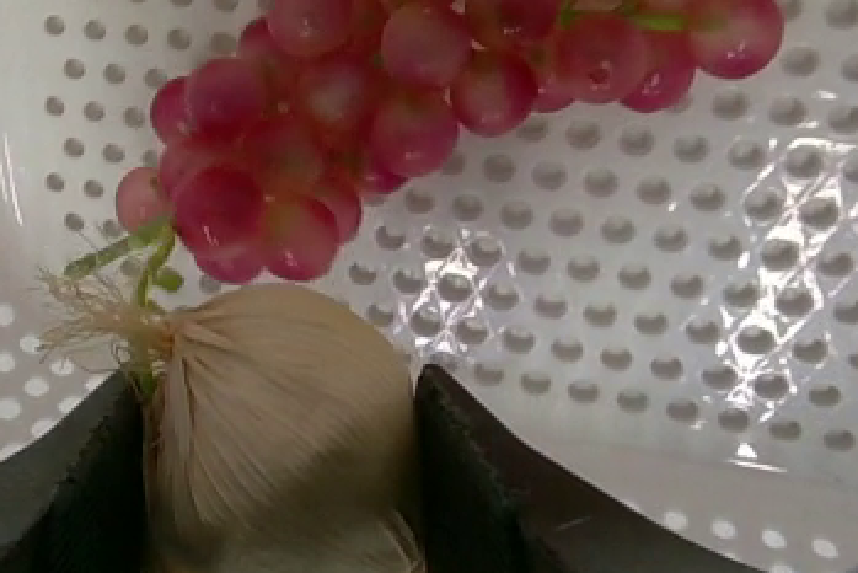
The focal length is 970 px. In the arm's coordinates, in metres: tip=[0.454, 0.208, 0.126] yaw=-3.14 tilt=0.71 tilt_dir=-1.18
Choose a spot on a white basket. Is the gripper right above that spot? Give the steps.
White basket: at (763, 306)
Spot straight below the gripper: (278, 419)
Offset right in the image ≈ 0.083 m
Offset up in the image ≈ 0.000 m
Image right, in the arm's axes = (cos(yaw), sin(yaw)) = (cos(-3.14), sin(-3.14)) = (-1.000, -0.002)
Image up, in the arm's axes = (-sin(yaw), cos(yaw)) = (0.002, -1.000)
Move = offset right × image right + offset up × image up = 0.083 × (-1.000, -0.002) + 0.000 × (0.002, -1.000) = (-0.083, 0.000) m
Target = tip + move = (0.454, 0.208) + (-0.083, 0.000) = (0.371, 0.208) m
Length of the move = √((-0.083)² + 0.000²) = 0.083 m
Lined up (within 0.02 m)? 0.083 ≥ 0.02, so no
